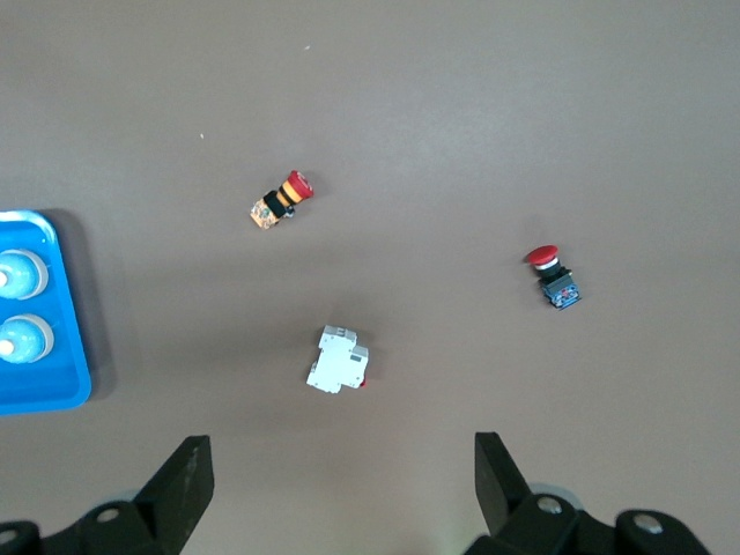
(1) Do you think pixel [402, 523] or pixel [220, 156] is closer to the camera?
Solution: pixel [220, 156]
(2) Looking at this photo, what's the depth of the tray at [64, 347] in cm? Number only.
Solution: 60.6
(3) Pixel [67, 396] is how far from the camera in cm? Number only.
Solution: 60.1
